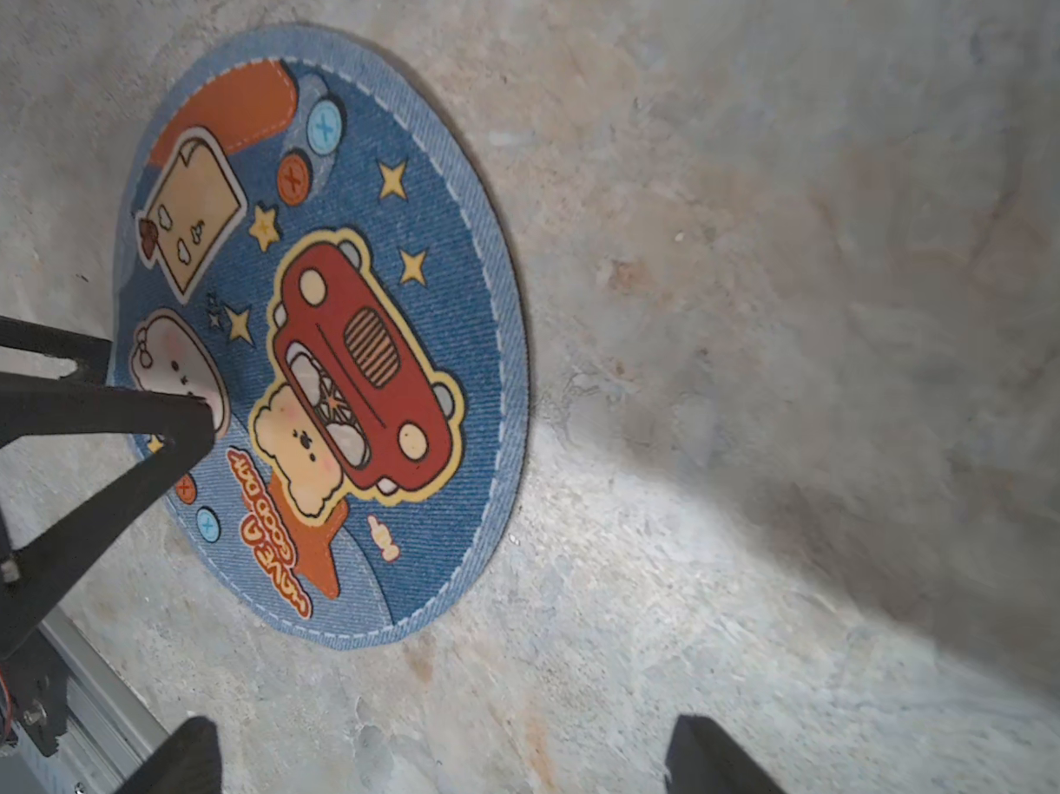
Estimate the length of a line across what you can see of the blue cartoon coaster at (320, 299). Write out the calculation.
Real span ≈ 17.9 cm
Opposite edges: (194, 65), (448, 607)
Apparent span = √((448 - 194)² + (607 - 65)²) = 599 px
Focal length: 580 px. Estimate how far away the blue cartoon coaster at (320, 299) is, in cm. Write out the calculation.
Depth = focal length × real span / apparent span = 580 × 17.9 / 599 = 17.3 cm
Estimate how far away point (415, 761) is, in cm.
19.4
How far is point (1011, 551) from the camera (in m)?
0.100
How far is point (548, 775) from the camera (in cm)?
16.4
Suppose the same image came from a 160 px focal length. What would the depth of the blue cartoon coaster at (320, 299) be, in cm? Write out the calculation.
Depth = focal length × real span / apparent span = 160 × 17.9 / 599 = 4.8 cm
